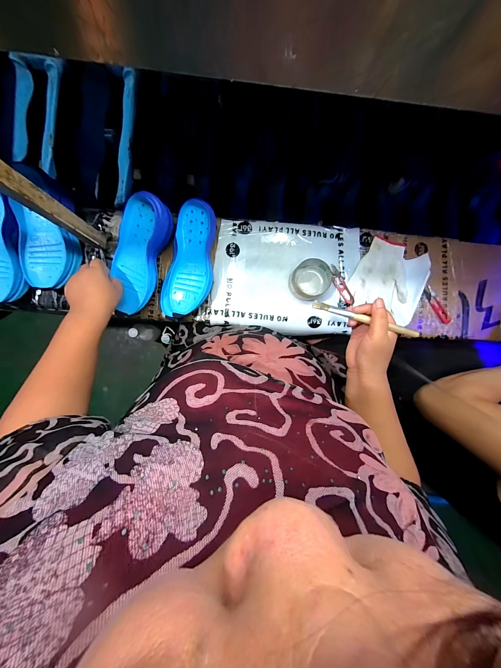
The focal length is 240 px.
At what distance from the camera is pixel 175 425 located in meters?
0.208

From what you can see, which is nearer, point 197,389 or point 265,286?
point 197,389

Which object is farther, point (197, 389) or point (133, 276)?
point (133, 276)

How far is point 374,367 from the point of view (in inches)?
14.05

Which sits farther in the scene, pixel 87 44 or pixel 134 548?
pixel 87 44

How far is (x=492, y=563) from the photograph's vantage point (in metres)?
0.505

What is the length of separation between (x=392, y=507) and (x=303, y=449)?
94 mm

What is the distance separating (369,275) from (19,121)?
946mm

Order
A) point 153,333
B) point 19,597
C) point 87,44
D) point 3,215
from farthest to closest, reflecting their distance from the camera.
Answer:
point 153,333
point 3,215
point 87,44
point 19,597

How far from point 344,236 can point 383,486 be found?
0.514 metres

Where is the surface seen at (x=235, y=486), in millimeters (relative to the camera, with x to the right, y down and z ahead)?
(-11, 115, 178)

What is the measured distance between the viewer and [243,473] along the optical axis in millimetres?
187

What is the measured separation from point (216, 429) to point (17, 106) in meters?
0.928

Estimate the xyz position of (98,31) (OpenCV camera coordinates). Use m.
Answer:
(-0.234, -0.466, 0.363)

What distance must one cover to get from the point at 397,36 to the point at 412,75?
0.054 meters

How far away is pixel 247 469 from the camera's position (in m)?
0.190

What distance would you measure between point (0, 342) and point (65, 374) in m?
1.373

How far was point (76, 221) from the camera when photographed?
0.399m

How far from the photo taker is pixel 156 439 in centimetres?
18.9

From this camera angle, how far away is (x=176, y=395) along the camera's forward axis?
0.791ft

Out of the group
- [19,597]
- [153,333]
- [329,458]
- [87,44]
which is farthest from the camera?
[153,333]

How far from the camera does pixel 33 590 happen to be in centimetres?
11.7

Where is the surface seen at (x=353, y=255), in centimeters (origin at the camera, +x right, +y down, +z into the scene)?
(24.5, -18.7, 56.2)
